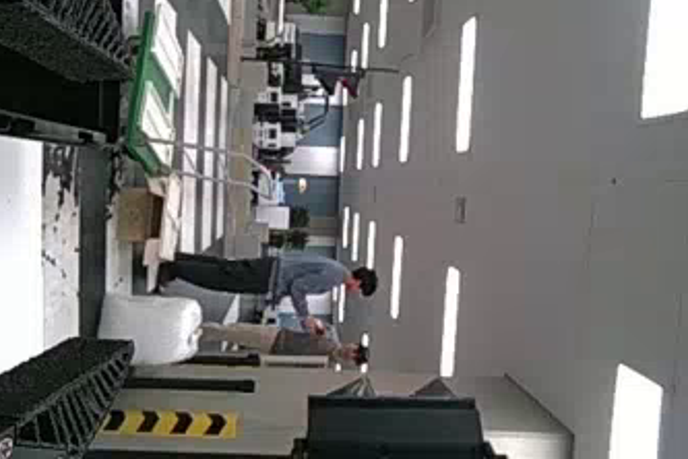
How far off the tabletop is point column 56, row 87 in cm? 8.5cm
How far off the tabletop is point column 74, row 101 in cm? 10.3cm
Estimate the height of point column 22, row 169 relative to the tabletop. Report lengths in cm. 0.0cm
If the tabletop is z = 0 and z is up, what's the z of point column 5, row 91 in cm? 3.6cm
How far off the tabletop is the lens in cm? 32.9cm
